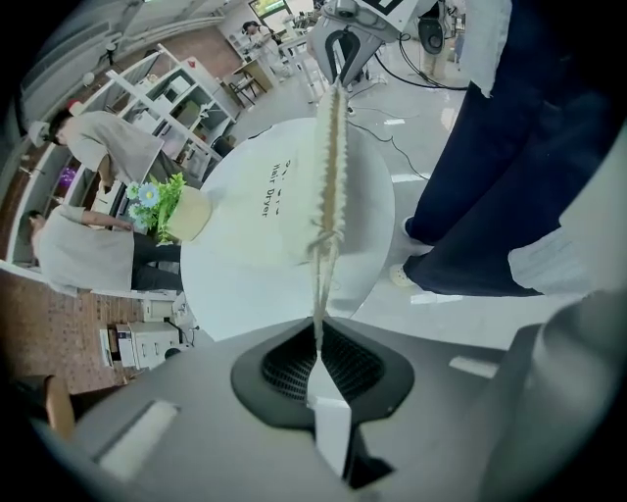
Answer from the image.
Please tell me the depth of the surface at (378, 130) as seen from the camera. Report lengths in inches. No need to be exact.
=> 39 in
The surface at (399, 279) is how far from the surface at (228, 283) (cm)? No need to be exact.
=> 76 cm
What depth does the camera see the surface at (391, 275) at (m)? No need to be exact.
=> 0.72 m
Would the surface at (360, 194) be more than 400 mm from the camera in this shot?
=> no
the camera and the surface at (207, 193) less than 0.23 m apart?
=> no
